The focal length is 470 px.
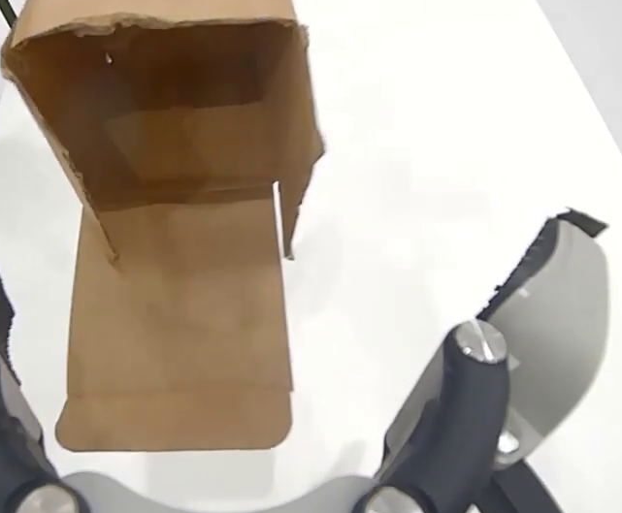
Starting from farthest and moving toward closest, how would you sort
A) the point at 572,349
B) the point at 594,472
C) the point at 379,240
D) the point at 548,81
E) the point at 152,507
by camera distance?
the point at 548,81, the point at 379,240, the point at 594,472, the point at 572,349, the point at 152,507

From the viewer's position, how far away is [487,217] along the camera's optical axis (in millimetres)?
388

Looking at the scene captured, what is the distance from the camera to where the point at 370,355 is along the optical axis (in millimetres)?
343

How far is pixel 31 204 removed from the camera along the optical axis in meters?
0.394

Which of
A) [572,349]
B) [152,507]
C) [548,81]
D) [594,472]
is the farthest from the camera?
[548,81]

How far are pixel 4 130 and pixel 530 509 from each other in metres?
0.526

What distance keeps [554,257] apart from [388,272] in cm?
28.2

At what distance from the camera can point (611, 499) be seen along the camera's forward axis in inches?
12.14

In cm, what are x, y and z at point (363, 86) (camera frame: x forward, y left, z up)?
(44.2, -4.9, 16.3)

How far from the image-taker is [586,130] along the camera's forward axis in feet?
1.377

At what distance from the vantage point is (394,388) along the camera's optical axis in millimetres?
334

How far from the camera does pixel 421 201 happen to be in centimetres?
39.4

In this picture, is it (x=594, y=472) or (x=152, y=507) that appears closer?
(x=152, y=507)

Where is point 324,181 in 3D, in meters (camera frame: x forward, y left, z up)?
(0.401, -0.009, 0.064)

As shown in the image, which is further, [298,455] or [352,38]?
[352,38]

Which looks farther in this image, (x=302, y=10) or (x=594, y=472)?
(x=302, y=10)

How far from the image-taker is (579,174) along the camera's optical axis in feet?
1.321

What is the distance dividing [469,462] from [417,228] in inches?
12.73

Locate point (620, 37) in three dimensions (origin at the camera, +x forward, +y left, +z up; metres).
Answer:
(1.217, -0.802, 0.564)

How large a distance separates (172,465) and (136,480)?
0.025 metres

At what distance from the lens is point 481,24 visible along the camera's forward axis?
47.3cm

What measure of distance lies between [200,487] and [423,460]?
0.917 feet

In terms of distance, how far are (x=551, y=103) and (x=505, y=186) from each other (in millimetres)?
105
